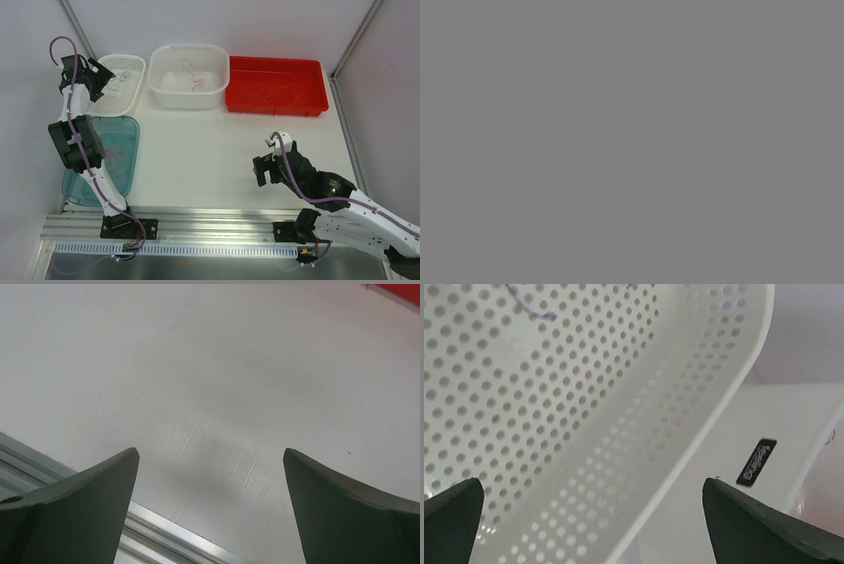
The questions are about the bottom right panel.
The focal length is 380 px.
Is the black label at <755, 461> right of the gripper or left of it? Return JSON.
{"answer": "right"}
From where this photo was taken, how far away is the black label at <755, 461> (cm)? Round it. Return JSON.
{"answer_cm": 31}
